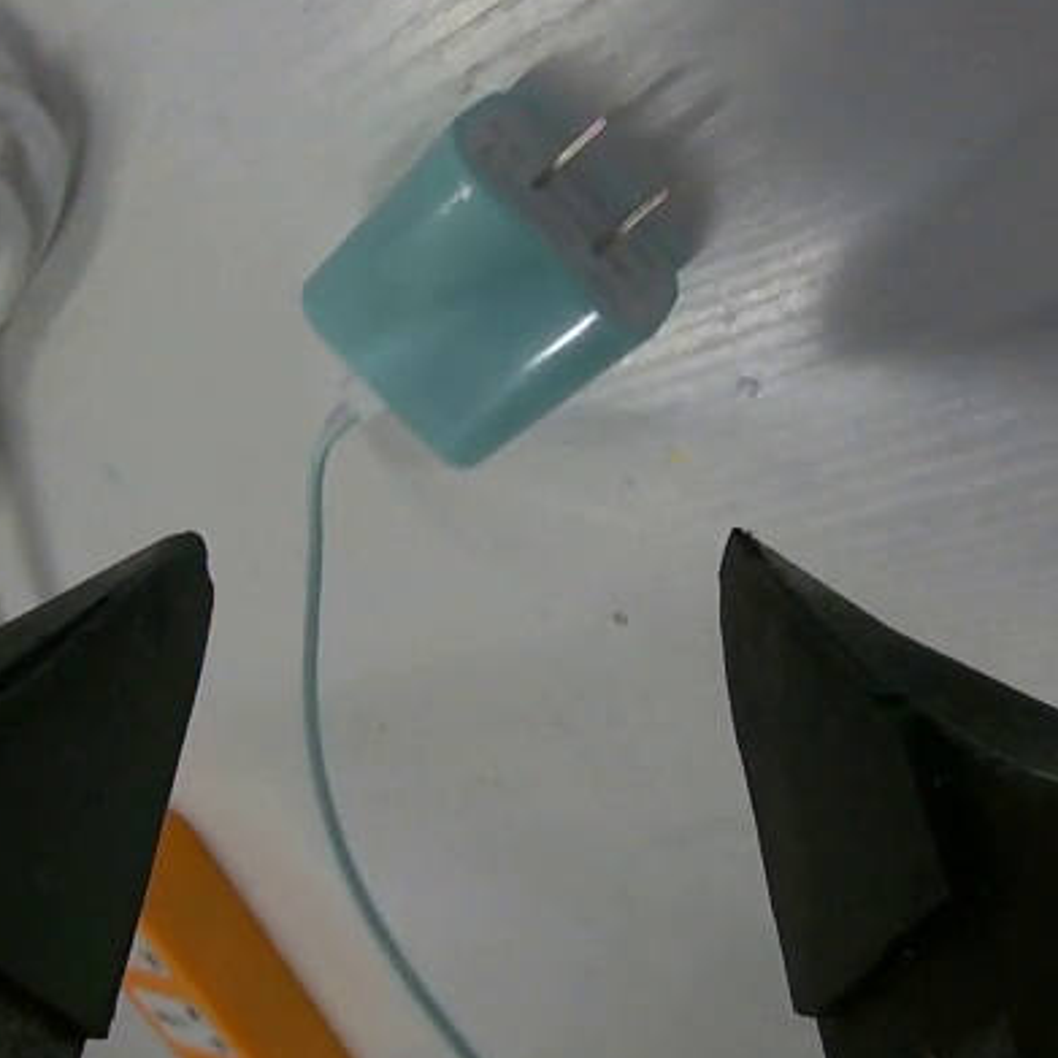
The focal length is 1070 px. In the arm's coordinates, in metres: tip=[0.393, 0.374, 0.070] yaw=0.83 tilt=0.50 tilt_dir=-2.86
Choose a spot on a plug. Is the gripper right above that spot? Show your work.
Plug: at (504, 277)
Where the gripper would land: (593, 387)
Gap right in the picture ≈ -0.006 m
Gap up in the picture ≈ 0.031 m
Picture right, in the arm's axes = (cos(yaw), sin(yaw)) = (cos(0.83), sin(0.83)) = (0.675, 0.738)
Picture up, in the arm's axes = (-sin(yaw), cos(yaw)) = (-0.738, 0.675)
Move = gap right * picture right + gap up * picture up = -0.006 * (0.675, 0.738) + 0.031 * (-0.738, 0.675) = (-0.027, 0.016) m
Goal = tip + move = (0.393, 0.374) + (-0.027, 0.016) = (0.366, 0.390) m
Length of the move = sqrt((-0.027)^2 + 0.016^2) = 0.031 m
Lined up (within 0.02 m)? 0.031 >= 0.02, so no
